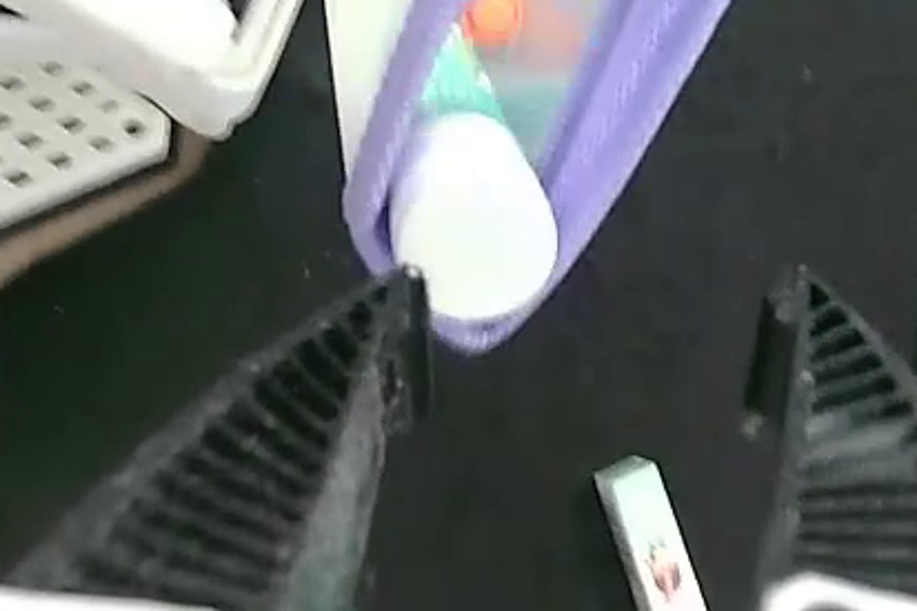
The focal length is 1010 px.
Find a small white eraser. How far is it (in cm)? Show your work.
Position in the image: (669, 598)
Edge pixels: (630, 581), (688, 560)
Apparent size = √((688 − 630)² + (581 − 560)²) = 62 px
Actual size ≈ 1.9 cm
Depth = focal length × actual size / apparent size = 1010 × 1.9 / 62 = 31.0 cm
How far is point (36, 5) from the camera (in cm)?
17.0
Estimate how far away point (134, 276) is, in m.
0.275
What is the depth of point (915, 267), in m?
0.371
